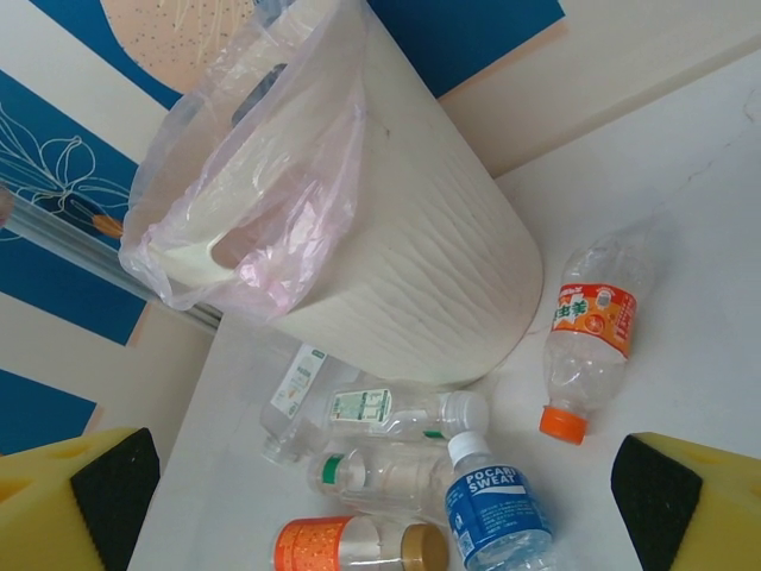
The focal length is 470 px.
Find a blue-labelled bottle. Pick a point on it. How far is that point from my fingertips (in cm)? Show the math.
Where the fingertips would meet: pixel (384, 452), depth ~ 9.4 cm
Blue-labelled bottle: pixel (497, 522), depth ~ 29.4 cm
Forward = object depth - fingertip depth = 29.4 - 9.4 = 20.0 cm
Right of the fingertips ~ 7.4 cm
Down from the fingertips ~ 11.7 cm
Straight-line distance = sqrt(forward**2 + right**2 + down**2) = sqrt(20.0**2 + 7.4**2 + 11.7**2) = 24.3 cm
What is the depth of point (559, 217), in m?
0.471
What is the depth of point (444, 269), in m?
0.351
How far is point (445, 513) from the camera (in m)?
0.350
